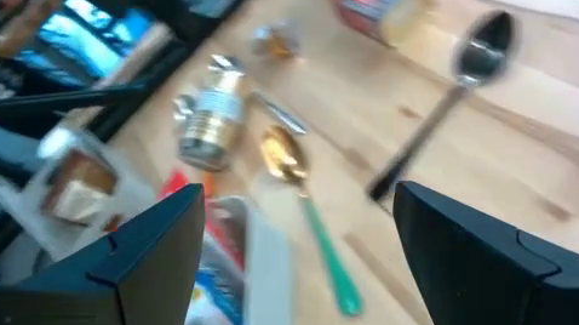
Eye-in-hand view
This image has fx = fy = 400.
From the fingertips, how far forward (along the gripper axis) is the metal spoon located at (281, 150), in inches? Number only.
11.1
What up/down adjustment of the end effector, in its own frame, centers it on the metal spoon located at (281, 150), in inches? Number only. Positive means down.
4.0
